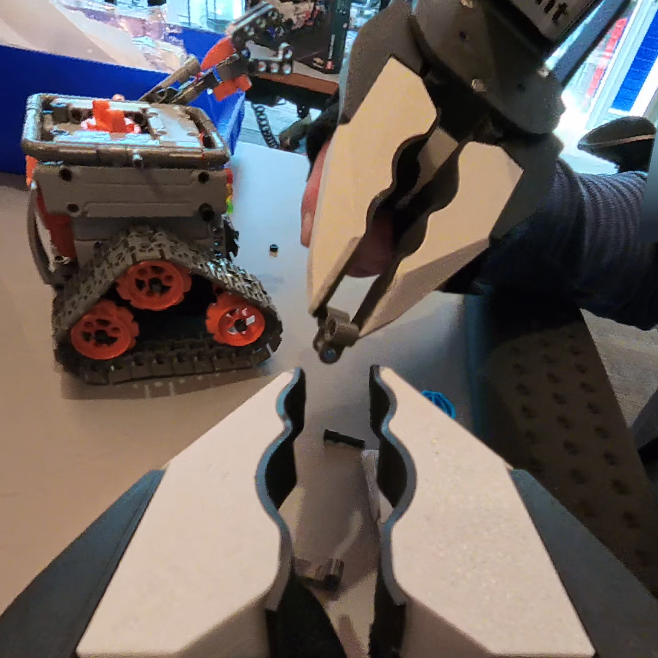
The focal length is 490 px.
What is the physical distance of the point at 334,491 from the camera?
0.803ft

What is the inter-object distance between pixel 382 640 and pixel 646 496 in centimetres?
16.6

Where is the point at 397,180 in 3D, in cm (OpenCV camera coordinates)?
(2.9, -5.9, 22.2)

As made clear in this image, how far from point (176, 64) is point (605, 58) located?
5.583 metres

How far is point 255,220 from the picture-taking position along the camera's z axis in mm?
495

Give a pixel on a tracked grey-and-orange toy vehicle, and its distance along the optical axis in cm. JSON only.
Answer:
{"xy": [141, 246], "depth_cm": 26.3}

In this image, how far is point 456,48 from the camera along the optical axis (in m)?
0.209

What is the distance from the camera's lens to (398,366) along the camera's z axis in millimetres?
341

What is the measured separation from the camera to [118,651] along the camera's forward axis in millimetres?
56

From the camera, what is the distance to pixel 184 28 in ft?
1.995

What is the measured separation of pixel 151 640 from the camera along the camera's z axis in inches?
2.27

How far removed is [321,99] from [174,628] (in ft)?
5.835

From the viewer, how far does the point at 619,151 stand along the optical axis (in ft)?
1.855

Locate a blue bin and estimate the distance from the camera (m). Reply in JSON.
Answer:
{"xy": [9, 83], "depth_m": 0.443}

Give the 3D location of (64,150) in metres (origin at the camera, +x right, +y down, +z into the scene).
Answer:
(-0.123, -0.078, 0.250)
